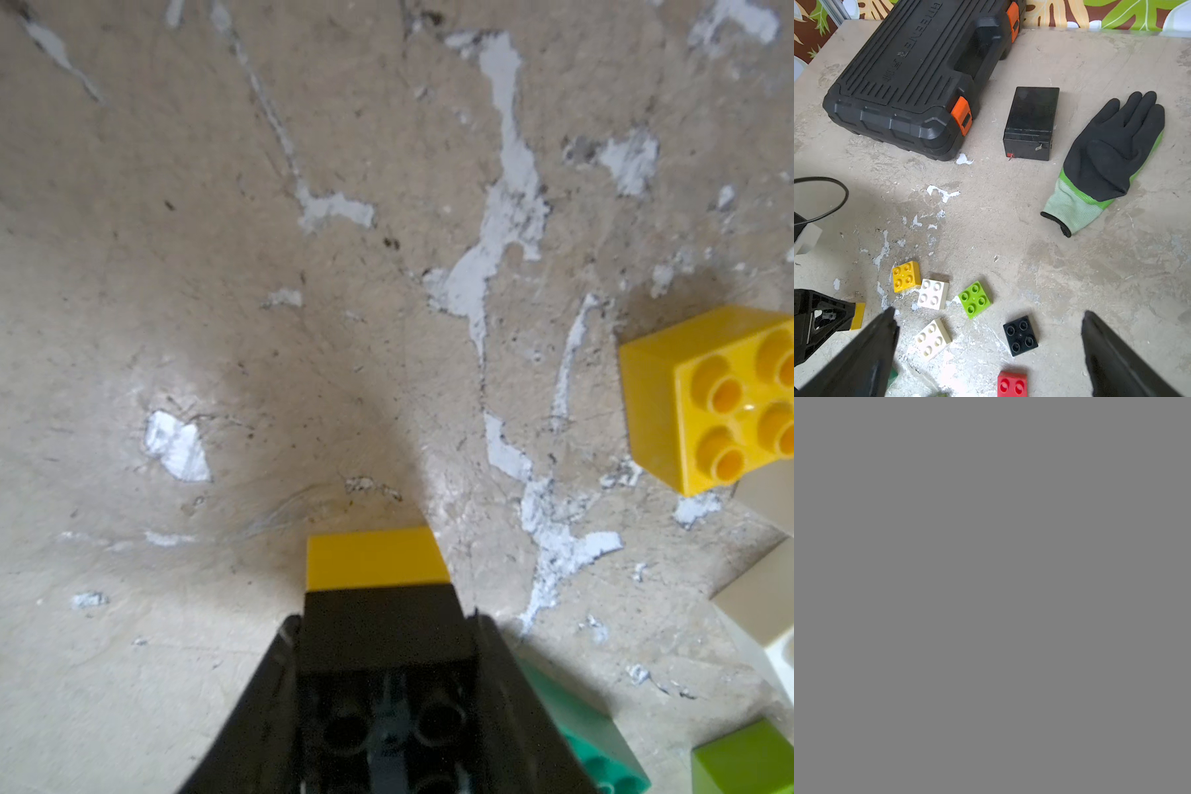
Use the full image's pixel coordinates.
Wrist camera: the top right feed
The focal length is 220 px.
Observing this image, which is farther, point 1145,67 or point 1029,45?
point 1029,45

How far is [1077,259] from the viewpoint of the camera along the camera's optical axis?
29.9 cm

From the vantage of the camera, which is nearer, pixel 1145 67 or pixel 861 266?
pixel 861 266

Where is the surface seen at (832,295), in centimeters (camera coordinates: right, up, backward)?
(-24.9, -14.0, -33.7)

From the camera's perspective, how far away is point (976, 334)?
286mm

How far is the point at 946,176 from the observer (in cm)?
38.1

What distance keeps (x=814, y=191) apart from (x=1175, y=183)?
605mm

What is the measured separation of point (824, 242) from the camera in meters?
0.374

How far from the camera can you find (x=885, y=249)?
35.0 cm

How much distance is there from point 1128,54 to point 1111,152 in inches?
8.67

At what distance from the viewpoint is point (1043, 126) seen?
32.6 centimetres

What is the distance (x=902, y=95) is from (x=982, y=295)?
0.315m

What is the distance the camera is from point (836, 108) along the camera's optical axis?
387 millimetres

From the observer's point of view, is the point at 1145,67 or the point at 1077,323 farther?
the point at 1145,67

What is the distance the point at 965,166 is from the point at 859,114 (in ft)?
0.646

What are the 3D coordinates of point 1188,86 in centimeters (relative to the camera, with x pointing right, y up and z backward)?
(31.1, 16.7, -36.7)

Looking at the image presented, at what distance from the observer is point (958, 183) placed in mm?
372

